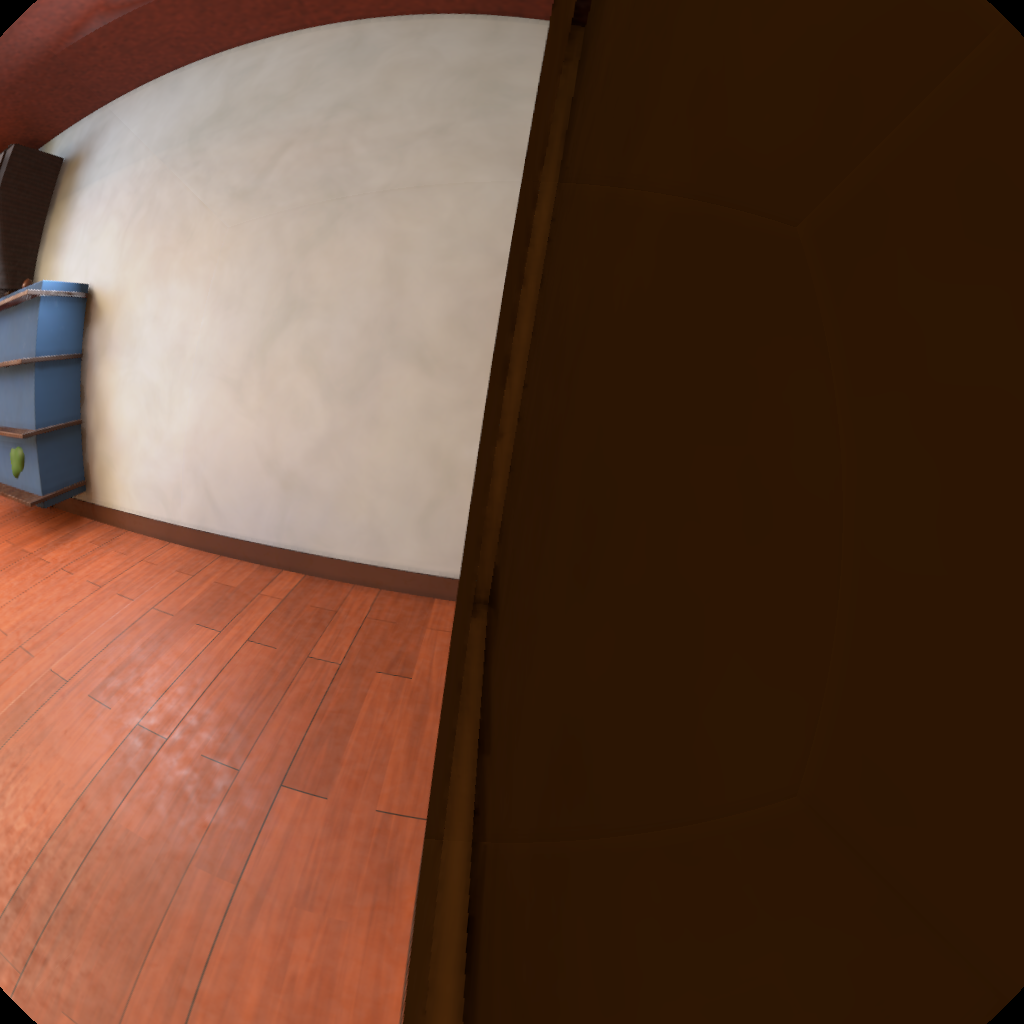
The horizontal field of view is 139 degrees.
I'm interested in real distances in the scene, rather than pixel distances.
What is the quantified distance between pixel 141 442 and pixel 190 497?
535 mm

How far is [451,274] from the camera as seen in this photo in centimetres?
169.2

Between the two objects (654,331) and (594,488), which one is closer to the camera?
(654,331)

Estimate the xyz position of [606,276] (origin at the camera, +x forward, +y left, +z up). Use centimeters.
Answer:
(36.0, -9.2, 23.0)

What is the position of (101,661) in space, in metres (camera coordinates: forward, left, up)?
(1.048, 1.668, -0.608)

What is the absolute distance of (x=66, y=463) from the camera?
1.699m

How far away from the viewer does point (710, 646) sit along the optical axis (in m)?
0.125

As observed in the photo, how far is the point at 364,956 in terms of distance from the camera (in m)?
0.521

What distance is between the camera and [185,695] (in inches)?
43.59

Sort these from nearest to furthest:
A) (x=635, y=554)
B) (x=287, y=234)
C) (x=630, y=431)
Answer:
(x=635, y=554)
(x=630, y=431)
(x=287, y=234)

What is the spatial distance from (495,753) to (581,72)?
2286 mm

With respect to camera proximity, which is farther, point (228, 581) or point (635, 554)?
point (228, 581)

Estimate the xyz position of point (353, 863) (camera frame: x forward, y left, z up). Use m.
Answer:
(0.766, 0.410, -0.909)

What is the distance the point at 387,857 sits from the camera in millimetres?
811

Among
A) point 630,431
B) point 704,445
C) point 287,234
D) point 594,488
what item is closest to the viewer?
point 704,445

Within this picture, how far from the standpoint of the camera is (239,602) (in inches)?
68.23

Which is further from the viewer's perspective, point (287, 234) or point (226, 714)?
point (287, 234)

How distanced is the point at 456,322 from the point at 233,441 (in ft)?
4.406

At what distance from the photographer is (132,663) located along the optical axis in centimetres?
112.3

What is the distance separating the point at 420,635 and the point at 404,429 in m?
0.959

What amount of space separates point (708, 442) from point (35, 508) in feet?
14.281

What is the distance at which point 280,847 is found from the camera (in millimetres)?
740

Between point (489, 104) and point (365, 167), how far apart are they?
0.699 m
